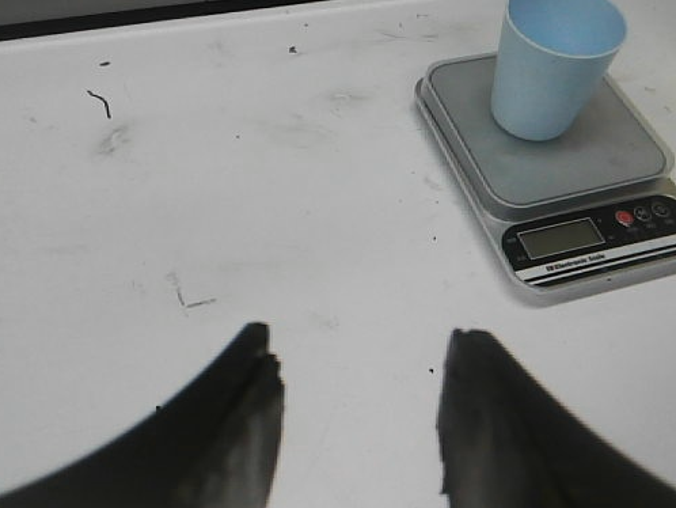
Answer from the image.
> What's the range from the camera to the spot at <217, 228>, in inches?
17.4 in
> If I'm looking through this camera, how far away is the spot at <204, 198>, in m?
0.456 m
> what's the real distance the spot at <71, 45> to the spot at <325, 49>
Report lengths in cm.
20.1 cm
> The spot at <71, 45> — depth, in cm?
53.8 cm
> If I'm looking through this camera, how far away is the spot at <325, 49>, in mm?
554 mm
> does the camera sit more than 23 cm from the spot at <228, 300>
Yep
